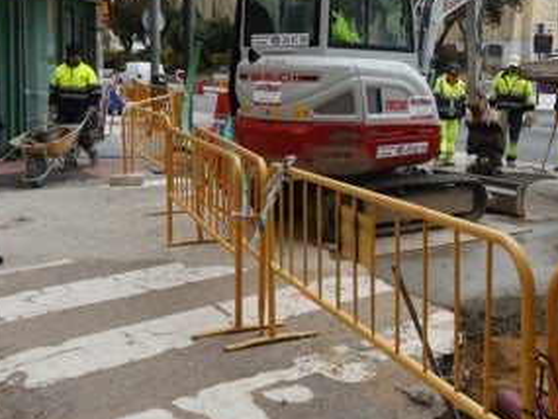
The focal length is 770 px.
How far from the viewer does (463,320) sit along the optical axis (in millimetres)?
4869

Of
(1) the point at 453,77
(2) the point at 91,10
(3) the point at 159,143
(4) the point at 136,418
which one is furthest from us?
(2) the point at 91,10

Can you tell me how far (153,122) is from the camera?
955 centimetres

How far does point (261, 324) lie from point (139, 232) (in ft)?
10.1

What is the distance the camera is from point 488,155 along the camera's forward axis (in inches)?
416

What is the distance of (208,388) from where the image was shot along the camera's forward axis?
4047 millimetres

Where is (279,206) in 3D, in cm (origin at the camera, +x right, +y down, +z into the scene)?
(1, -3, 477)

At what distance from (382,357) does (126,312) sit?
181cm

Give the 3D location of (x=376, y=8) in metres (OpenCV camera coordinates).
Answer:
(0.97, -1.99, 7.41)

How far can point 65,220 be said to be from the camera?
26.7 ft

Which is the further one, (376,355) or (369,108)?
(369,108)

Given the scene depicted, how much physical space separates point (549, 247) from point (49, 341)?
4.49 meters

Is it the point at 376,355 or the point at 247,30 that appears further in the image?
the point at 247,30

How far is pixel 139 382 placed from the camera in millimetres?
4163

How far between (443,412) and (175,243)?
3.79 m

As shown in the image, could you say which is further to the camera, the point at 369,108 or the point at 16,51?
the point at 16,51

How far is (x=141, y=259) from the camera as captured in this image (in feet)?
21.4

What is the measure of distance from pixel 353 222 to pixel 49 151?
7.12m

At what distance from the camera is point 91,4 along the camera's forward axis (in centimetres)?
1482

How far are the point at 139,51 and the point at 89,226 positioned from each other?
39371 millimetres

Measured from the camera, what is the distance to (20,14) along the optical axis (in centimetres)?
1220

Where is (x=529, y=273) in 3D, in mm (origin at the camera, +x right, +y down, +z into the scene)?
(800, 201, 2386)

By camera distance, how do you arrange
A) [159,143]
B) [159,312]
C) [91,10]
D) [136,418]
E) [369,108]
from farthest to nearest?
[91,10] > [159,143] > [369,108] > [159,312] > [136,418]
